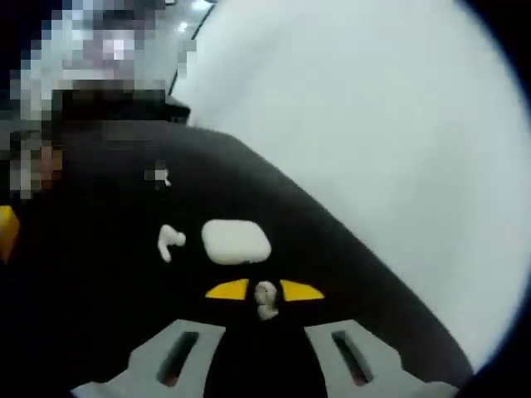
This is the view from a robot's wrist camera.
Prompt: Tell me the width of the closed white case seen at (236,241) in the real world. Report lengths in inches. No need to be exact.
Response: Maybe 2 in.

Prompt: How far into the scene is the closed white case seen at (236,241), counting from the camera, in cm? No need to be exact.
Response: Maybe 14 cm.

